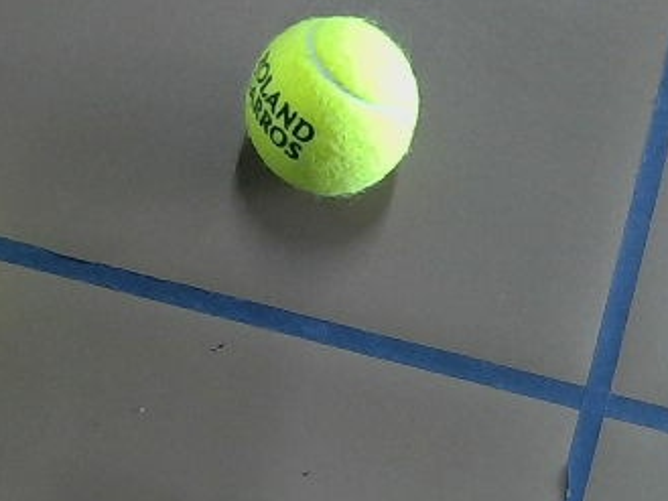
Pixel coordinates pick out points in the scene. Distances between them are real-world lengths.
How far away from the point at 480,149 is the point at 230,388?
0.486 ft

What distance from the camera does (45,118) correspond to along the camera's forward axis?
16.11 inches

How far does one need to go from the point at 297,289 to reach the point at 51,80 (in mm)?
142

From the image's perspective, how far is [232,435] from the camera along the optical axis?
39.0cm

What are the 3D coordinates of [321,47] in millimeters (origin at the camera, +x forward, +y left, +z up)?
(351, 5, 74)

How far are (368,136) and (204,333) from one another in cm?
11.2

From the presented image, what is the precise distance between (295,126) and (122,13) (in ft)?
0.387

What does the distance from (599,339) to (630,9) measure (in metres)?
0.144

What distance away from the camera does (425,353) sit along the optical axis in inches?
15.63

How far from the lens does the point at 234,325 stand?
15.65 inches

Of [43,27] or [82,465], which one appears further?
[43,27]

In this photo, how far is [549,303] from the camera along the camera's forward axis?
401 millimetres

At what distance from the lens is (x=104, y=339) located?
39.5cm

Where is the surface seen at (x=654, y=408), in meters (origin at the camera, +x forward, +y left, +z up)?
(0.396, -0.134, -0.066)

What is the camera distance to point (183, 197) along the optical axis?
0.405 m

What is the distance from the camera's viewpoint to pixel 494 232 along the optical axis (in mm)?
405

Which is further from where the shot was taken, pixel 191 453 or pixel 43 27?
pixel 43 27

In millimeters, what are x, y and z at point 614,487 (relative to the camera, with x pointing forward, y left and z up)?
(391, -116, -99)

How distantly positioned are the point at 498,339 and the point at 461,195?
6.3 centimetres

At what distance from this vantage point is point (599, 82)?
16.36 inches
